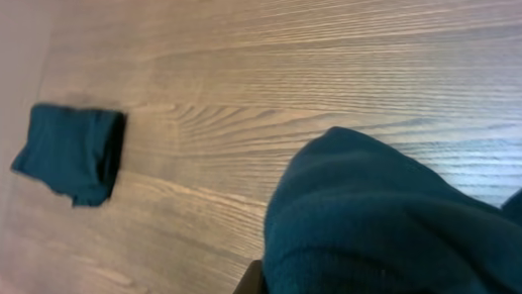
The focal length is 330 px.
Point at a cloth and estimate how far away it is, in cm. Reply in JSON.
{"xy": [69, 156], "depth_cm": 55.9}
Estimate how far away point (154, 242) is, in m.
0.499
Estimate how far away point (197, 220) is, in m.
0.465
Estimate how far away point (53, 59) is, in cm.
76.3
